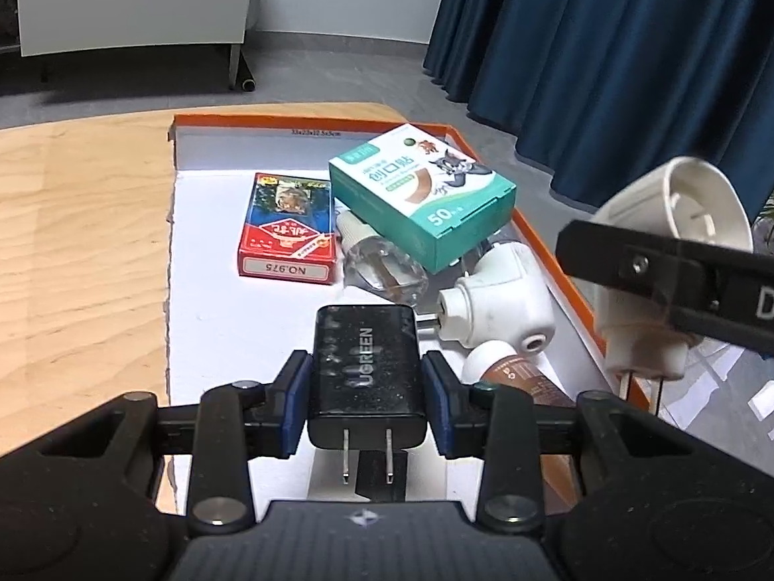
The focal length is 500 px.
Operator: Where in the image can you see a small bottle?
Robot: [509, 368]
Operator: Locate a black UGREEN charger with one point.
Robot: [367, 368]
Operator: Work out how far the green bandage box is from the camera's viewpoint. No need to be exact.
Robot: 28 cm.
